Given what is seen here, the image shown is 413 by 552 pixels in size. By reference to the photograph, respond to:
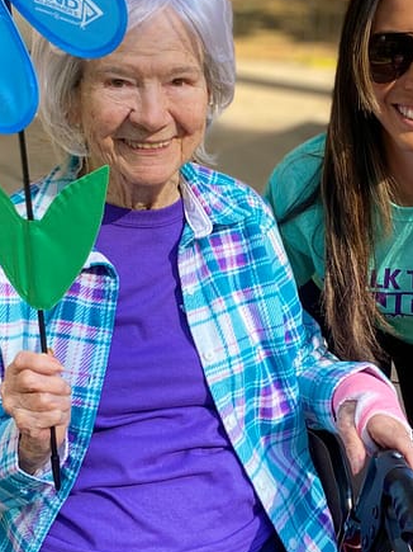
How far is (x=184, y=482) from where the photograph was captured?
159 centimetres

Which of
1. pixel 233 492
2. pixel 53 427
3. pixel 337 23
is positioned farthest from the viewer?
pixel 337 23

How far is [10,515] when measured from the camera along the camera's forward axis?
1610 millimetres

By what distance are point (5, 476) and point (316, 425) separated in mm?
559

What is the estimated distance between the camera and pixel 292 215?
6.25 ft

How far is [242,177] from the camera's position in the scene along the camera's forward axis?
22.2 ft

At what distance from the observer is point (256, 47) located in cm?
1583

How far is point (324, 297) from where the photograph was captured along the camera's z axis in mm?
1824

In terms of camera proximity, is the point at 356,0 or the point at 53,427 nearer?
the point at 53,427

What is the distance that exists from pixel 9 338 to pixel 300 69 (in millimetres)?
12038

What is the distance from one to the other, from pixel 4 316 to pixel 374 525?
2.09 feet

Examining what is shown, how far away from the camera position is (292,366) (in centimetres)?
173

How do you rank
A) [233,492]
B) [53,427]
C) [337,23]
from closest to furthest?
[53,427] → [233,492] → [337,23]

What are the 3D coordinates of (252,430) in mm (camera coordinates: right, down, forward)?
(75, 251, 1653)

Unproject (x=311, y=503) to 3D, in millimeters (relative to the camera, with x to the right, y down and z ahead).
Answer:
(174, 379, 1693)

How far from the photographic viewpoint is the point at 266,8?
22529 millimetres

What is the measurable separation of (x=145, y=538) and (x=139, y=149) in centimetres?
59

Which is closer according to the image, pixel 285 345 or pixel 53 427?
pixel 53 427

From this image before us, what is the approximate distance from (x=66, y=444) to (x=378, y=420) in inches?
19.0

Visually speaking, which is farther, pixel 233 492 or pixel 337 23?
pixel 337 23

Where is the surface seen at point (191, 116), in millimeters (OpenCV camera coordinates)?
(-22, -239, 1546)

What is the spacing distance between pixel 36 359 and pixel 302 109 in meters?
8.61

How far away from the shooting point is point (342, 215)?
71.1 inches
